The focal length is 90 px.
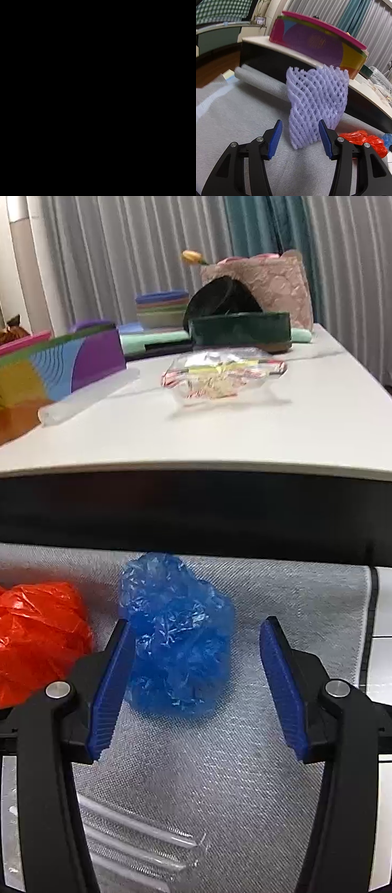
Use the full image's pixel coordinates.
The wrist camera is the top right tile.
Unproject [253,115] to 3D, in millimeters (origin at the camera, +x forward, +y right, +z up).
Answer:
(154, -73, -32)

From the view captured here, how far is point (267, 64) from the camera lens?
190 millimetres

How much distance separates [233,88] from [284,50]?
0.454 ft

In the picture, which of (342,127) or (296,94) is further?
(342,127)

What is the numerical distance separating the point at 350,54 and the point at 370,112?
0.142m

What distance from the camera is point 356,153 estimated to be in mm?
57

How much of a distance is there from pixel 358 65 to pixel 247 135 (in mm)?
257

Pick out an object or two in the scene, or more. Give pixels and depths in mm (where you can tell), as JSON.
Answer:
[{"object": "crumpled red plastic bag", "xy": [366, 140], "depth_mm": 122}, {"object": "colourful box", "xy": [315, 40], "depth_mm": 163}, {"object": "grey mat", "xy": [226, 112], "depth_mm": 133}, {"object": "lilac foam fruit net", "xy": [315, 98]}]

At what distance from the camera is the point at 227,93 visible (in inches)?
6.34

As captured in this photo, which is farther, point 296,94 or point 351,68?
point 351,68

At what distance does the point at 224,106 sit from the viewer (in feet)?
0.456

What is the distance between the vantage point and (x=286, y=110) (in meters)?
0.190

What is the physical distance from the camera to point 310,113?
12.9 centimetres

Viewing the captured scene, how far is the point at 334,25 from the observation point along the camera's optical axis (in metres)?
1.305

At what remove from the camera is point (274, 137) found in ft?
0.277

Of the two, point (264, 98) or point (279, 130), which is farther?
point (264, 98)

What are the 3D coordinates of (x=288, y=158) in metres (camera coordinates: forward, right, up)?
(0.120, -0.011, -0.091)

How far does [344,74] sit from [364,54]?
9.3 centimetres
